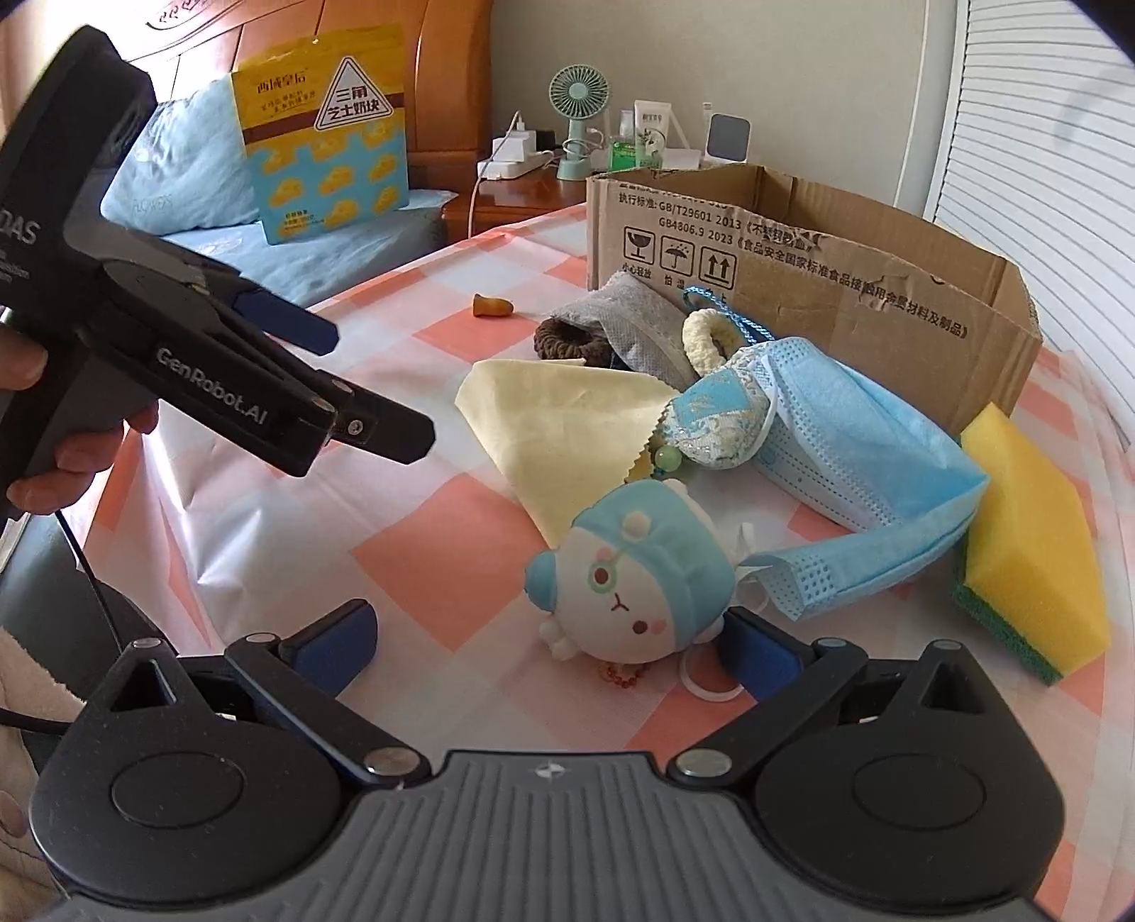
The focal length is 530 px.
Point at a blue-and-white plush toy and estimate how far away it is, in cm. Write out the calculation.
Pixel: (634, 571)
Opposite edges: (573, 642), (702, 513)
Apparent span = sqrt((702 - 573)^2 + (642 - 513)^2) = 182 px
Real span: about 4.5 cm
Distance from the camera = focal length * real span / apparent span = 530 * 4.5 / 182 = 13.1 cm
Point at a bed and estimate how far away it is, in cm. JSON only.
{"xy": [283, 256], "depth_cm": 60.6}
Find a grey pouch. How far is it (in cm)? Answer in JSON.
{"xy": [630, 319], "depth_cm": 23.5}
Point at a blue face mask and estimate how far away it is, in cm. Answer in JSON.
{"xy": [865, 454], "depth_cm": 15.6}
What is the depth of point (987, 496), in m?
0.133
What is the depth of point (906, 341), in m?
0.189
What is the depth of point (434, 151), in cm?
76.7
